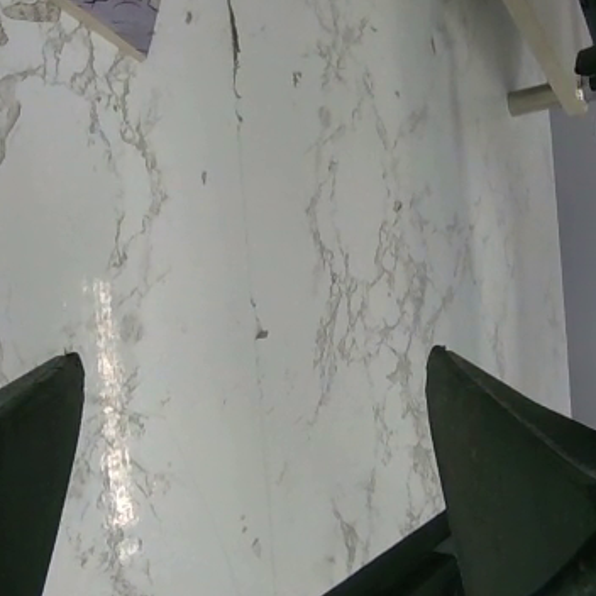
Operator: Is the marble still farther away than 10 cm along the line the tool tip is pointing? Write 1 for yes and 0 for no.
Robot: 1
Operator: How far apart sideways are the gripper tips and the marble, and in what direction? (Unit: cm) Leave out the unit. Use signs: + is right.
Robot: -0.4
